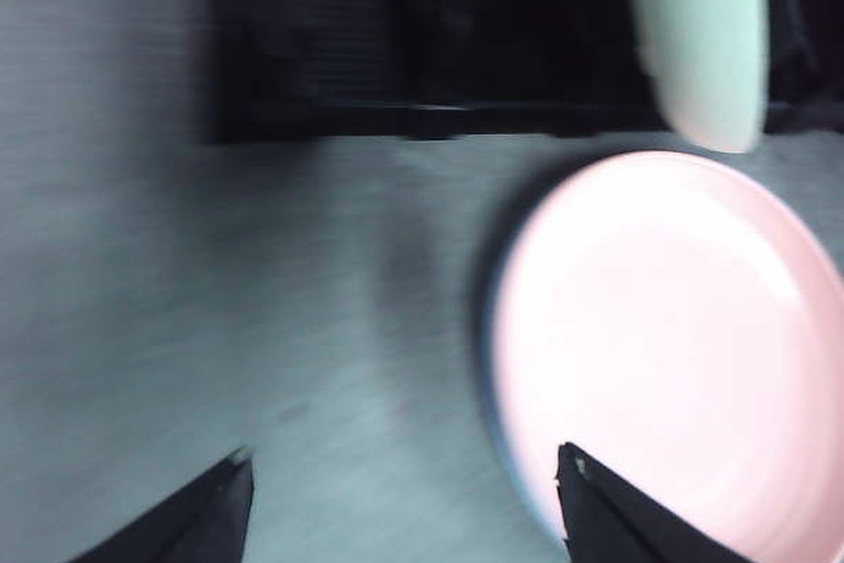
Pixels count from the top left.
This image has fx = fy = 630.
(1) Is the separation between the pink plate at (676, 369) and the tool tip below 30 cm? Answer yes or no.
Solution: Yes.
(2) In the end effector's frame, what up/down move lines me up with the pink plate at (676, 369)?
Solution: 6.2 cm down.
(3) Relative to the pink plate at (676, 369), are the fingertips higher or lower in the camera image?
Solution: Lower.
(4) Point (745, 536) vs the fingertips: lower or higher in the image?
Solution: Lower.
